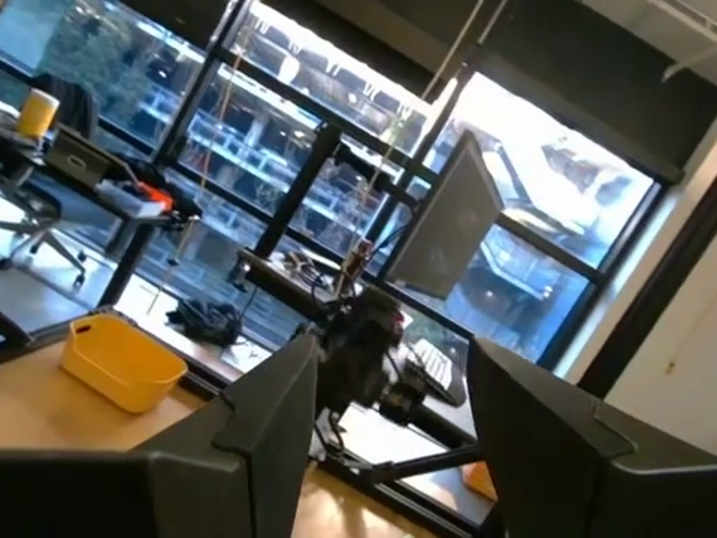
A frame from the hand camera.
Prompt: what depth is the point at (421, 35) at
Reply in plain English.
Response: The point at (421, 35) sits about 11 ft away.

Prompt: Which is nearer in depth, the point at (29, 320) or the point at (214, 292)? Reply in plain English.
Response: the point at (29, 320)

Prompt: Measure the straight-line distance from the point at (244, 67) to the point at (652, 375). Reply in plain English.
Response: Around 11 ft.

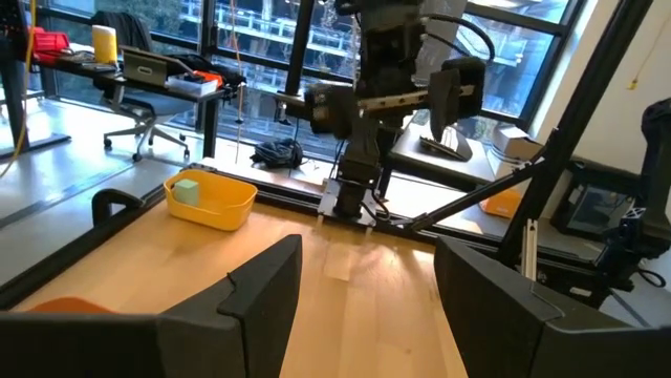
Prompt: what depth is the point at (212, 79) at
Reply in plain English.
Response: The point at (212, 79) sits about 7 ft away.

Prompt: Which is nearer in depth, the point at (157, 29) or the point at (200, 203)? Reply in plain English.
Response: the point at (200, 203)

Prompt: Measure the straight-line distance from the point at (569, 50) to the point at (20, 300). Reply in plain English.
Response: Around 11 ft.

